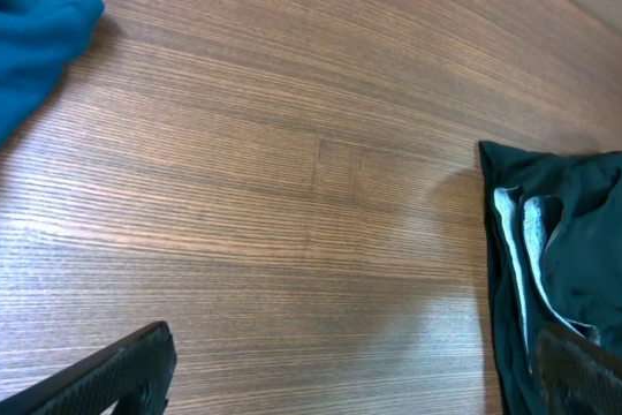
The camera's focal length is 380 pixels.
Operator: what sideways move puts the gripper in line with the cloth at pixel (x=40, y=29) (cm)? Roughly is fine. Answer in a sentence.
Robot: I need to move sideways to line up with the cloth at pixel (x=40, y=29), and the move is 16cm to the left.
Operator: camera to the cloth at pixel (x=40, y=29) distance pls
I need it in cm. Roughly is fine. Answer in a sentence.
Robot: The camera sees the cloth at pixel (x=40, y=29) at a depth of 19cm.
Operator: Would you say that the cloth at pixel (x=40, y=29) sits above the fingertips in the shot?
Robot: Yes.
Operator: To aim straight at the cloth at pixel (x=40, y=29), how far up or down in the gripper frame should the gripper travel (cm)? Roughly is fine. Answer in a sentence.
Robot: Aligning the fingers with the cloth at pixel (x=40, y=29), as seen in the wrist camera, takes a vertical move of 7cm up.
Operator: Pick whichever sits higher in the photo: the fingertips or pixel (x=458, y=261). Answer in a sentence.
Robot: In the photo, pixel (x=458, y=261) appears higher than the fingertips.
